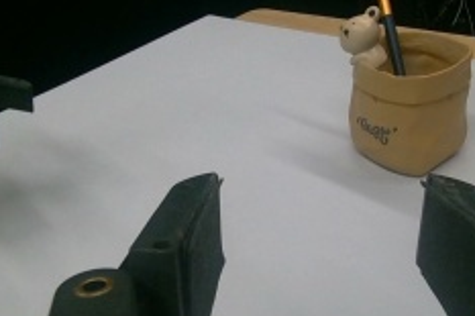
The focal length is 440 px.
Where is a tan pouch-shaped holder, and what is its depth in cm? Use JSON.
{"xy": [408, 109], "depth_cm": 27.8}
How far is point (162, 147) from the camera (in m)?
0.407
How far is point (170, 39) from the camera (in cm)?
62.8
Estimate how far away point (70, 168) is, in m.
0.406
